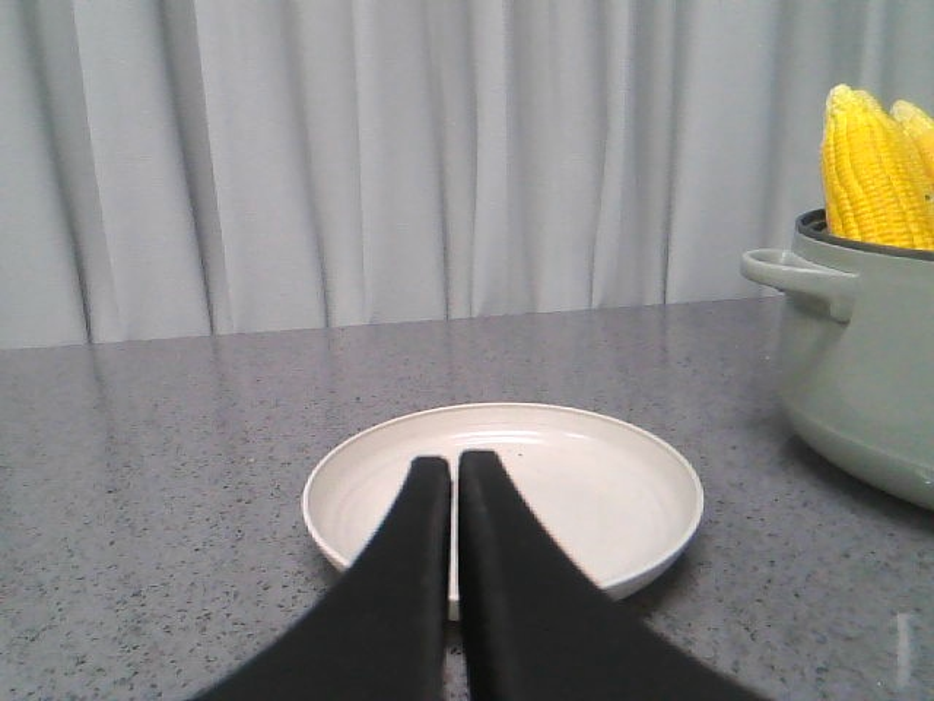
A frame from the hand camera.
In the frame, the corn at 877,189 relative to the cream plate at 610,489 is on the right.
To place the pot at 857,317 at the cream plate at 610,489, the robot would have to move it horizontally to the left in the image.
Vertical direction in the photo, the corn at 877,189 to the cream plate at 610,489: down.
